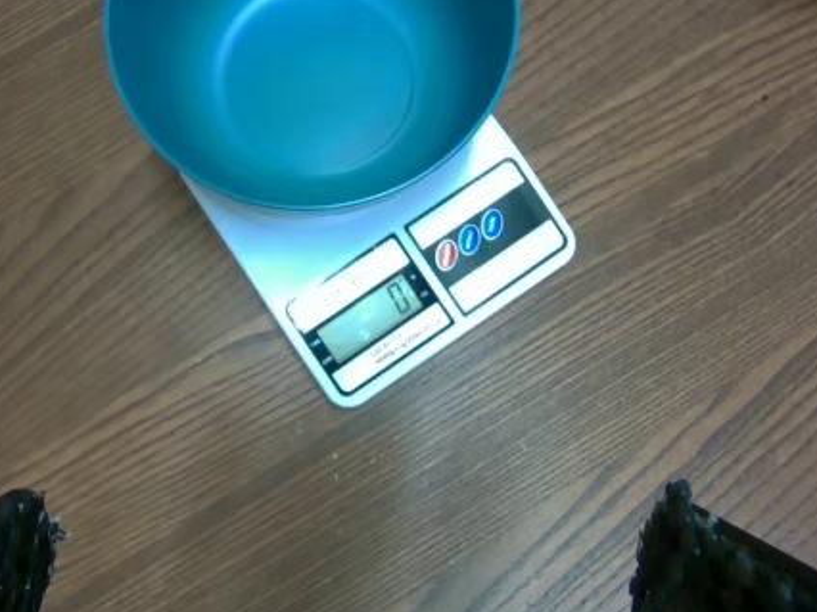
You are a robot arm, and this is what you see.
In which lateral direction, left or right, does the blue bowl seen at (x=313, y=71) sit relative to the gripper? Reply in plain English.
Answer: Left, no doubt.
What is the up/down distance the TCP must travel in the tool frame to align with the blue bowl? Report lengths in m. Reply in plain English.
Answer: The blue bowl is 0.040 meters up.
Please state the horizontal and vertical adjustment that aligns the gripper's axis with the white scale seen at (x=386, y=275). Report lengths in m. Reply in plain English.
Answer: Shift 0.015 meters right and 0.053 meters down.
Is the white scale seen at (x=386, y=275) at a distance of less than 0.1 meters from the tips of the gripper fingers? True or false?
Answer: False.
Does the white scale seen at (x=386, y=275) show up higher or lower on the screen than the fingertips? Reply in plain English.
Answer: The white scale seen at (x=386, y=275) is higher in the photo.
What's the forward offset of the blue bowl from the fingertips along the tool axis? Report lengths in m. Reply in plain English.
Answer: Still 0.263 meters.
